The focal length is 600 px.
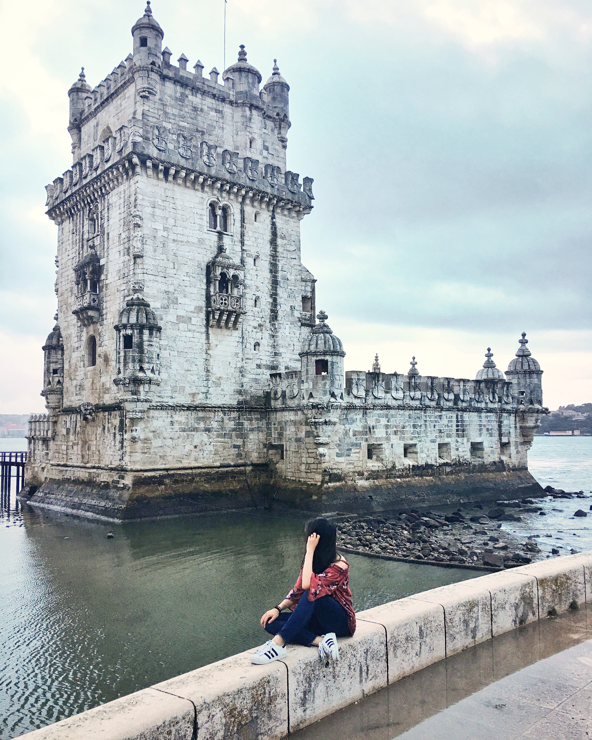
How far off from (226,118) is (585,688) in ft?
84.0

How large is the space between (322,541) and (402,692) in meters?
1.45

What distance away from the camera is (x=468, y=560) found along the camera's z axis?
1523 centimetres

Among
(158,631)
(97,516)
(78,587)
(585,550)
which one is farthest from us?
(97,516)

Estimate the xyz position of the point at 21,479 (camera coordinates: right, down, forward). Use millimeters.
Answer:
(-23608, 9398, 51812)

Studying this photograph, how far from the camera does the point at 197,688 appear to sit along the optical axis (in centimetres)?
433

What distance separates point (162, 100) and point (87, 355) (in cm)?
1064

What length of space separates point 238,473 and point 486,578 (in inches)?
693

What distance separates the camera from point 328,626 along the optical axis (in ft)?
16.9

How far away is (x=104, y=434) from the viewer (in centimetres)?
2278

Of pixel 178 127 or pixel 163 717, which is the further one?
pixel 178 127

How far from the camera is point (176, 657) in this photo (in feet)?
30.3

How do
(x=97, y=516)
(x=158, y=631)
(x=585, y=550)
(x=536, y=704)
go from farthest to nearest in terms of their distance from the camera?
(x=97, y=516), (x=585, y=550), (x=158, y=631), (x=536, y=704)

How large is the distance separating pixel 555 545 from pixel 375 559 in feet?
20.4

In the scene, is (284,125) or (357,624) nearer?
(357,624)

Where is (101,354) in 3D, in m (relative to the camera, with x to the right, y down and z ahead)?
(-7.62, -0.62, 23.59)

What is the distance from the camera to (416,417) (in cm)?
2520

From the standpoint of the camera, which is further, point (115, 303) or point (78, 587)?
point (115, 303)

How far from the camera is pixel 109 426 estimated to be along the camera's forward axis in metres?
22.4

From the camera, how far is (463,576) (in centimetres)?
1374

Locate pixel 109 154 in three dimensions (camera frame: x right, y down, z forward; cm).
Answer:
(-718, -831, 2320)

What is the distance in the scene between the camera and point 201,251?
2356 centimetres

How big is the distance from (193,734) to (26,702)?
5.21 meters
